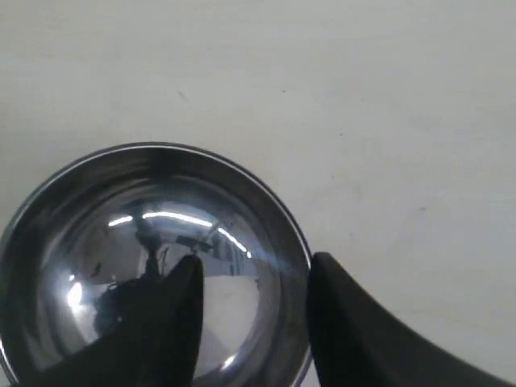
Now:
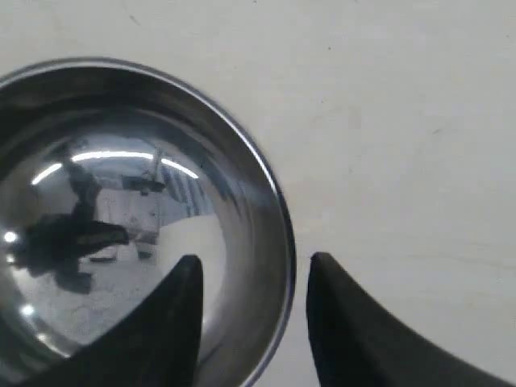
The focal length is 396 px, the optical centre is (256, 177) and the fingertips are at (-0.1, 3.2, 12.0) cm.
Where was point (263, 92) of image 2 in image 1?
[285, 162]
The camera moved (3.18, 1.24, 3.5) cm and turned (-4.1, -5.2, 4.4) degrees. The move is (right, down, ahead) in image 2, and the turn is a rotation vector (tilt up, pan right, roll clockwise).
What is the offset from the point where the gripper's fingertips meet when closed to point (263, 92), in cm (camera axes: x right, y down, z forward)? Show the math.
In image 1: (285, 162)
Lens distortion: small
With the camera's turn undone = (285, 162) rotated by (4.1, 5.2, -4.4) degrees = (319, 130)
Parallax in x = 319 - 263 = 56 px
Pixels from centre = 319 - 256 = 63 px
Depth = (focal length * move right - pixels from centre * move ahead) / parallax = (396 * 3.18 - 63 * 3.5) / 56 = (1259.28 - 220.5) / 56 = 1038.78 / 56 = 18.5 cm
Right of the camera = (x - centre x) * depth / focal length = (263 - 256) * 18.5 / 396 = 0.3 cm
Down from the camera = (y - centre y) * depth / focal length = (92 - 177) * 18.5 / 396 = -4.0 cm
Offset = (right, down, depth) - fingertips = (0.3, -4.0, 18.5) - (-0.1, 3.2, 12.0) = (0.4, -7.2, 6.5) cm
Would closing now pinch that exact spot? no
